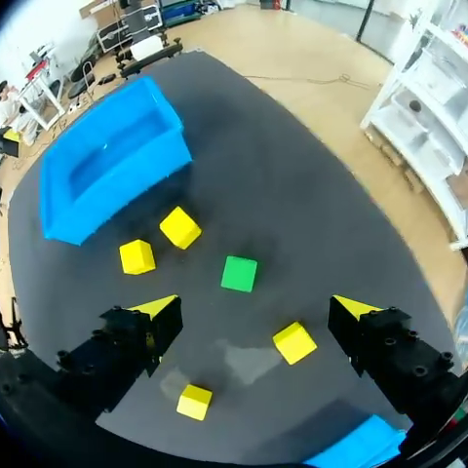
Query: Calling sorted(objects, key=lambda o: o.y) on pixel coordinates with y pointing down, which is last, the yellow cube at (293, 341) or the green cube at (240, 270)?
A: the yellow cube B: the green cube
Result: A
Query: Where, left or right, would the blue bin at (125, 145) be in a left-right mirrored copy of the picture?
A: right B: left
Result: A
